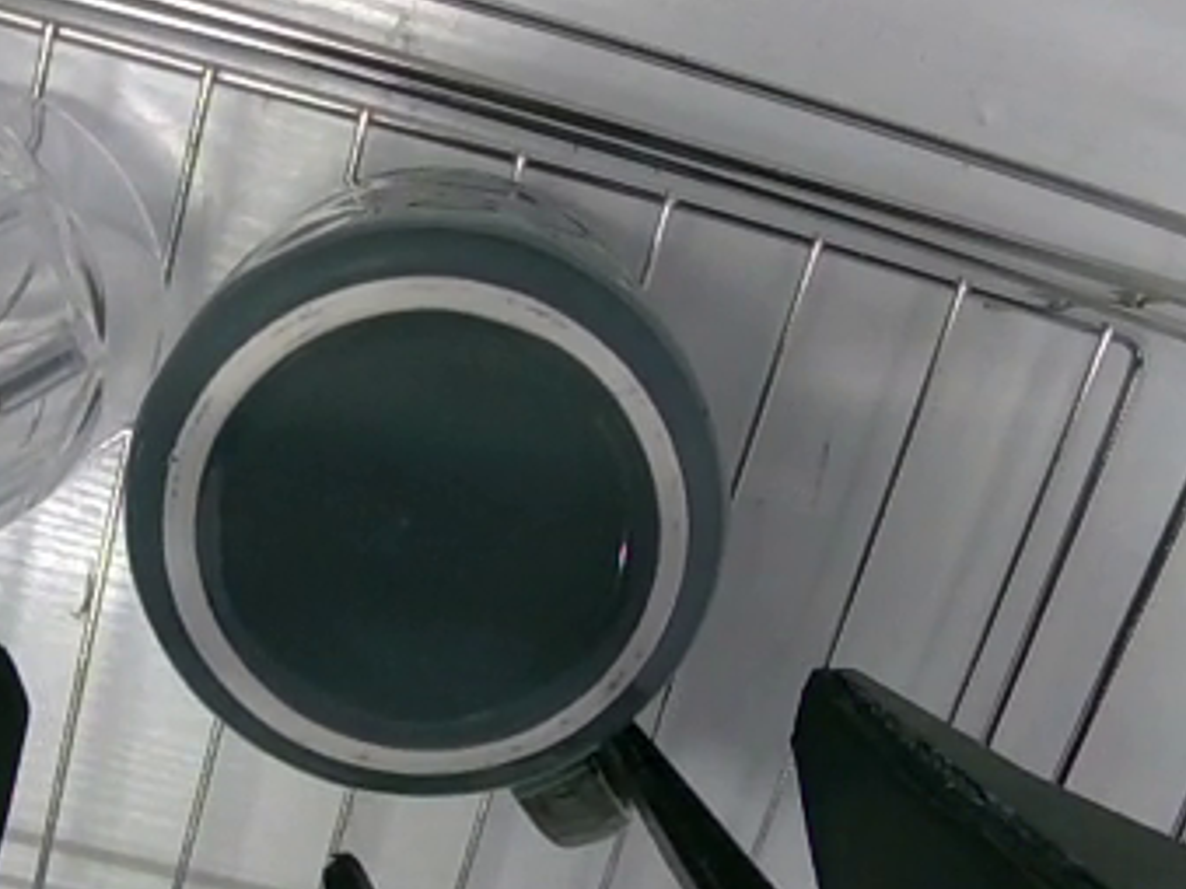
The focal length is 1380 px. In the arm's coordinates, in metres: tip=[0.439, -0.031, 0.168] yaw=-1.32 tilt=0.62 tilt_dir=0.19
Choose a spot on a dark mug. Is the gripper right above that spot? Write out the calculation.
Dark mug: pixel (425, 523)
Spot straight below the gripper: (407, 583)
Offset right in the image ≈ 0.002 m
Offset up in the image ≈ 0.009 m
Image right, in the arm's axes = (cos(yaw), sin(yaw)) = (cos(-1.32), sin(-1.32)) = (0.248, -0.969)
Image up, in the arm's axes = (-sin(yaw), cos(yaw)) = (0.969, 0.248)
Move = offset right × image right + offset up × image up = 0.002 × (0.248, -0.969) + 0.009 × (0.969, 0.248) = (0.009, 0.000) m
Target = tip + move = (0.439, -0.031) + (0.009, 0.000) = (0.448, -0.031) m
Distance to move = √(0.009² + 0.000²) = 0.009 m
Lined up (within 0.02 m)? 0.009 < 0.02, so yes
